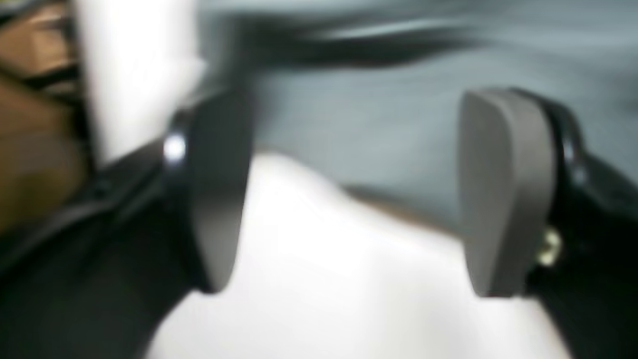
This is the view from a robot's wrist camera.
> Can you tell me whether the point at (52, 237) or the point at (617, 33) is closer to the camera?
The point at (52, 237)
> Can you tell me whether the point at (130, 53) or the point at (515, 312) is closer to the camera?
The point at (515, 312)
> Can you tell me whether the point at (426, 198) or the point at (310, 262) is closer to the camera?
The point at (426, 198)
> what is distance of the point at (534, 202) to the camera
Approx. 3.0 inches
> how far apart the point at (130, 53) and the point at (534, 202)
Approx. 11.5 inches
